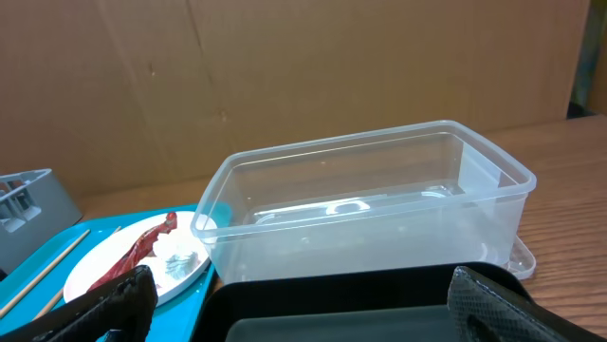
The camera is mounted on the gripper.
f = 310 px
Prompt: Between the spot at pixel [461, 67] and the spot at pixel [543, 276], which is at greater depth? Answer in JSON.
Response: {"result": "spot at pixel [461, 67]"}

Prompt: Between the spot at pixel [16, 43] and the spot at pixel [413, 144], which is at greater depth? Answer in JSON.
Response: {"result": "spot at pixel [16, 43]"}

Prompt: Between the spot at pixel [480, 46] and the spot at pixel [261, 200], which is at greater depth? Answer in JSON.
Response: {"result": "spot at pixel [480, 46]"}

